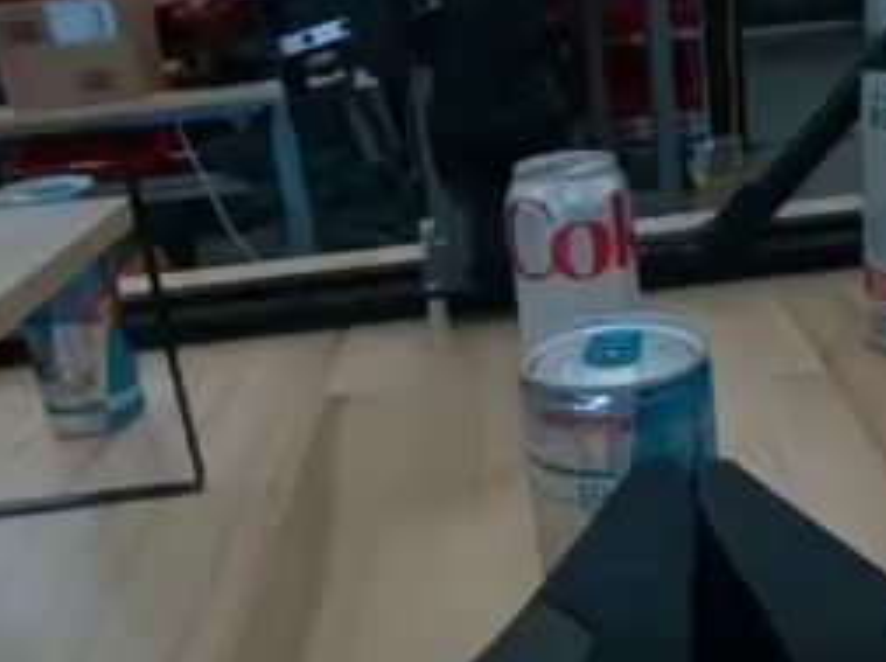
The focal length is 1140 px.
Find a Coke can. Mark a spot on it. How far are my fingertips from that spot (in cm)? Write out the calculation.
Where the fingertips would meet: at (715, 524), depth: about 11.0 cm
Coke can: at (569, 187), depth: about 56.8 cm
Forward = object depth - fingertip depth = 56.8 - 11.0 = 45.8 cm
Right of the fingertips: about -3.0 cm
Down from the fingertips: about -8.8 cm
Straight-line distance = sqrt(forward^2 + right^2 + down^2) = sqrt(45.8^2 + (-3.0)^2 + (-8.8)^2) = 46.7 cm
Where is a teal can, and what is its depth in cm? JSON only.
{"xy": [78, 338], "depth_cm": 62.1}
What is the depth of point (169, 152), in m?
3.336
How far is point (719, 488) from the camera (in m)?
0.098
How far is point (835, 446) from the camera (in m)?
0.533
